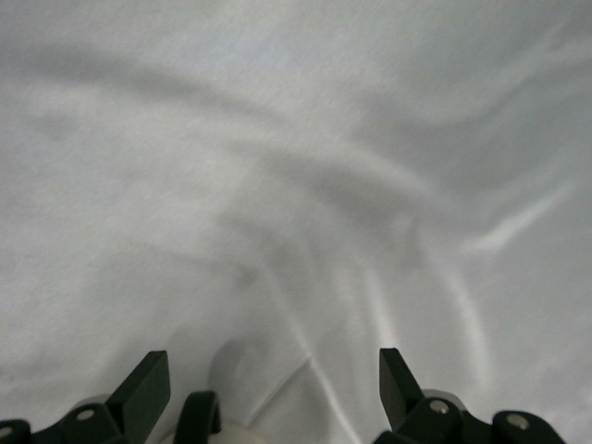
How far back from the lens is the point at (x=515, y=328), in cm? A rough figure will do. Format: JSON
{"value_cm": 24}

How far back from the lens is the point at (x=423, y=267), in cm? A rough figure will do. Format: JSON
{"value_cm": 22}

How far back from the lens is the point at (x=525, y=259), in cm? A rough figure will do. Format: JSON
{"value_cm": 23}

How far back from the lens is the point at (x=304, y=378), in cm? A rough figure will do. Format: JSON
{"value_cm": 23}

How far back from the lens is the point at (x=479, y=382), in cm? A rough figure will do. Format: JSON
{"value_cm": 24}

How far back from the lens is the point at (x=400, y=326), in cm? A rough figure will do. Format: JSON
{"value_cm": 23}

